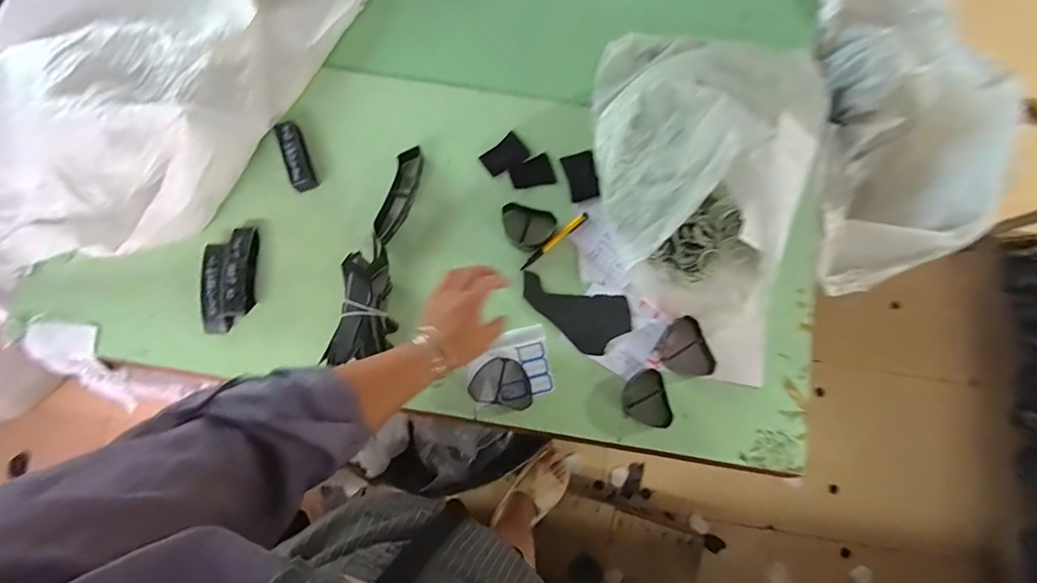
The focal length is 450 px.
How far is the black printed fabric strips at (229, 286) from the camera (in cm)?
67.2
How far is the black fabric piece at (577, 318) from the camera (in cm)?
68.1
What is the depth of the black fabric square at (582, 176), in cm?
72.0
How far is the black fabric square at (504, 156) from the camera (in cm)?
73.3
